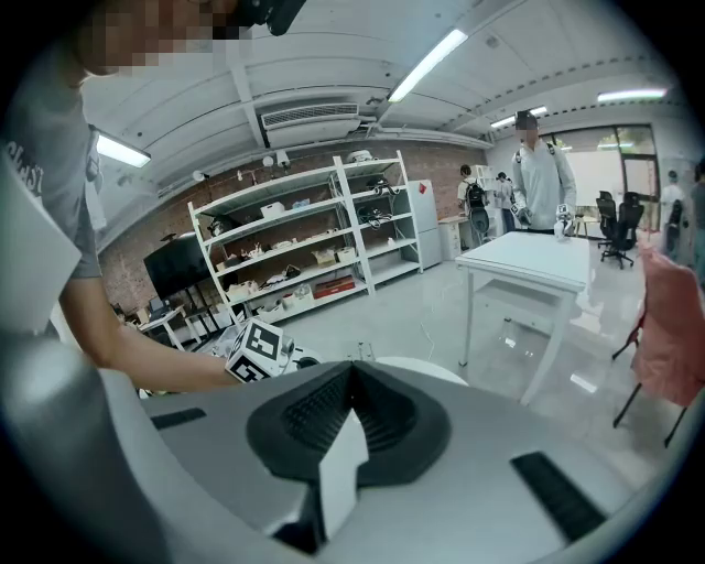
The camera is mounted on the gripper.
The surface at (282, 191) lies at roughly 6.8 ft from the camera.
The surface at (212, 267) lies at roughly 5.3 ft from the camera.
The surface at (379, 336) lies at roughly 4.9 ft from the camera.
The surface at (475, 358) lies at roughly 3.2 ft from the camera.
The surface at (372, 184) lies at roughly 7.0 ft from the camera.
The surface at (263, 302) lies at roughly 7.7 ft from the camera.
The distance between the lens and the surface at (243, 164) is 6.3 ft.
